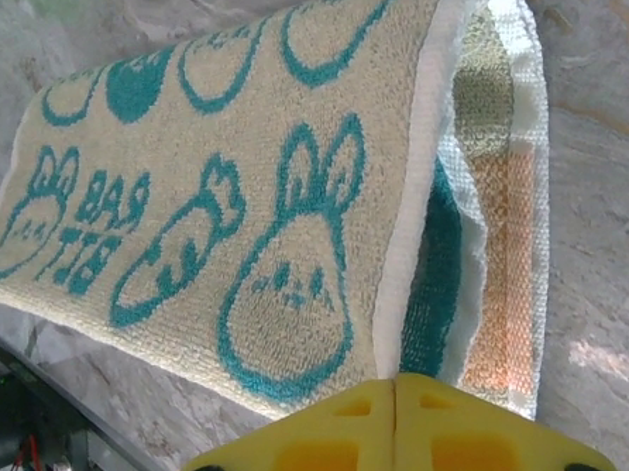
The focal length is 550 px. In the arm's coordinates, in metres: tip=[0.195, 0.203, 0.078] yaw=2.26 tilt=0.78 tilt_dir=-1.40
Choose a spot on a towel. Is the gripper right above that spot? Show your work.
Towel: pixel (291, 206)
Where the gripper would land: (545, 319)
Offset right in the picture ≈ -0.048 m
Offset up in the picture ≈ 0.030 m
Picture right, in the arm's axes = (cos(yaw), sin(yaw)) = (cos(2.26), sin(2.26)) = (-0.636, 0.772)
Picture up, in the arm's axes = (-sin(yaw), cos(yaw)) = (-0.772, -0.636)
Move = offset right * picture right + offset up * picture up = -0.048 * (-0.636, 0.772) + 0.030 * (-0.772, -0.636) = (0.007, -0.056) m
Target = tip + move = (0.195, 0.203) + (0.007, -0.056) = (0.202, 0.147) m
Length of the move = sqrt(0.007^2 + (-0.056)^2) = 0.056 m
Lined up (within 0.02 m)? 0.056 >= 0.02, so no
